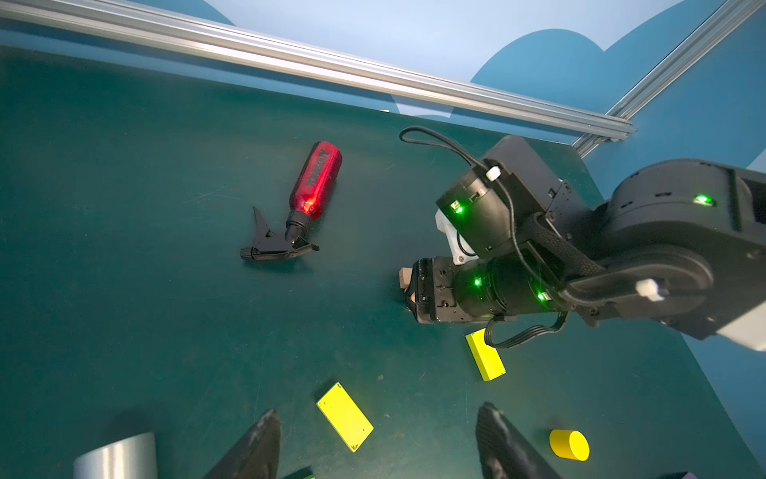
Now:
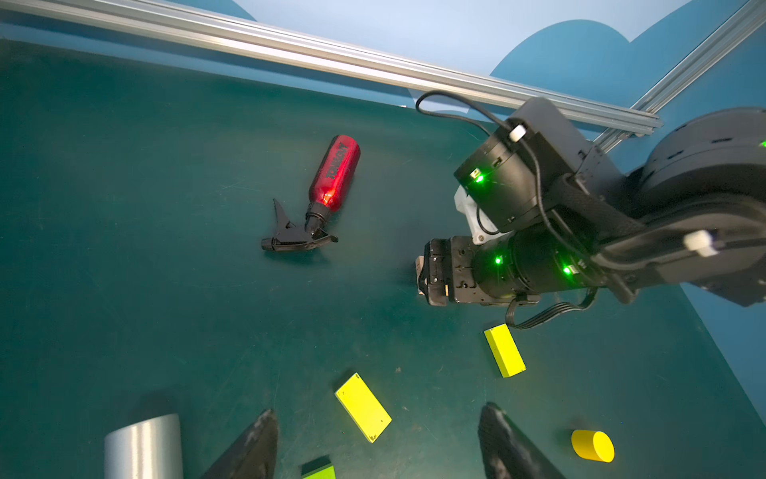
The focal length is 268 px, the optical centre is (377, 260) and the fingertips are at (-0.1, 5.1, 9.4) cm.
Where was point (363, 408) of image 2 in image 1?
[345, 418]
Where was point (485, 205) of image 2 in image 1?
[464, 233]
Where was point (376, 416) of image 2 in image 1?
[357, 425]
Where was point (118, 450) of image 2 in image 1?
[88, 473]
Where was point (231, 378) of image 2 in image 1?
[210, 392]
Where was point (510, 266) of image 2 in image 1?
[488, 289]
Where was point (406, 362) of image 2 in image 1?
[388, 369]
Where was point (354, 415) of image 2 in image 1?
[336, 425]
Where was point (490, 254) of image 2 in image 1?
[470, 276]
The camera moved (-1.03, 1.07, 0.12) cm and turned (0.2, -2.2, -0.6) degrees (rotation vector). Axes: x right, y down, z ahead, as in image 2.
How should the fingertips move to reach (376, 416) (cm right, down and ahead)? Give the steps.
Same point in image 1: (357, 425)
Lens distortion: small, but non-square pixels can throw off triangulation
Depth by eye ≈ 28.3 cm
Right of the camera ≈ -0.2 cm
Down from the camera ≈ 15.3 cm
From the fingertips = (right, down, depth) - fingertips = (-0.2, 15.3, 28.3) - (-0.1, 5.1, 9.4) = (-0.1, 10.2, 18.9) cm
If I closed now, would that point be between the fingertips? no
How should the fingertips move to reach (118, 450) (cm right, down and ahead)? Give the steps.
Same point in image 1: (88, 473)
Lens distortion: small
Corrected for the turn = (88, 473) rotated by (-0.2, 2.2, 0.6) degrees = (107, 463)
Disparity in y = 463 - 450 = 13 px
Pixels from centre = 463 - 260 = 203 px
Depth = (focal length × move down - pixels from centre × move ahead) / disparity = (268 × 1.07 - 203 × 0.12) / 13 = (286.76 - 24.36) / 13 = 262.4 / 13 = 20.2 cm
Right of the camera ≈ -19.8 cm
Down from the camera ≈ 13.3 cm
From the fingertips = (right, down, depth) - fingertips = (-19.8, 13.3, 20.2) - (-0.1, 5.1, 9.4) = (-19.7, 8.2, 10.8) cm
If I closed now, would that point be between the fingertips? no
